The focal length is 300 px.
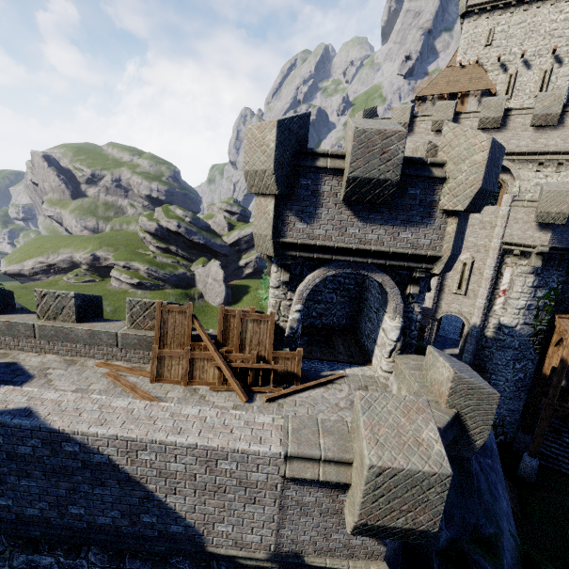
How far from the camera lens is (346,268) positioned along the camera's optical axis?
30.0 ft

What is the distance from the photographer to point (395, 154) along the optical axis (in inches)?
300

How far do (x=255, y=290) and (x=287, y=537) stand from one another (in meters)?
57.1

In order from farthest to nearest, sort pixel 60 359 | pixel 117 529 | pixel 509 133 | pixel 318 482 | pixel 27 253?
pixel 27 253 → pixel 509 133 → pixel 60 359 → pixel 117 529 → pixel 318 482

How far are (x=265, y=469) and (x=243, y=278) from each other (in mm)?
62726

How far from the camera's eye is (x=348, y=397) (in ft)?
29.7

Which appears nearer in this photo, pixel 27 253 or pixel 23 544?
pixel 23 544

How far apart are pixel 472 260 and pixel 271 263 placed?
16.4 metres

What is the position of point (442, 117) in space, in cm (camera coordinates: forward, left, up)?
(2219, -1163, 1237)

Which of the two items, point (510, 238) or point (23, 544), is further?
point (510, 238)

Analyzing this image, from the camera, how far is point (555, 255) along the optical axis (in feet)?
59.8

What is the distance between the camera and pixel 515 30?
28.8 meters

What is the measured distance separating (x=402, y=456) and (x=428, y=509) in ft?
3.15

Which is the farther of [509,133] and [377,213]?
[509,133]

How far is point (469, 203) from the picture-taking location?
7.86m

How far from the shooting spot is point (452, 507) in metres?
7.88

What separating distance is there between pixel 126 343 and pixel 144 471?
4.75 metres

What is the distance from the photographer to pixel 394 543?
6.48 metres

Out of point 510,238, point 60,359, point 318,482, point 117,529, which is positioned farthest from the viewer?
point 510,238

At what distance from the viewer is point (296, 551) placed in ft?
20.2

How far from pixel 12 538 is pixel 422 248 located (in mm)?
12000

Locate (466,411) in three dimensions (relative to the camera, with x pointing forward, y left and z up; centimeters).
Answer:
(726, -432, -300)

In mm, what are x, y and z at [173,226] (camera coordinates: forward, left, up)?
(59440, 22149, 11724)
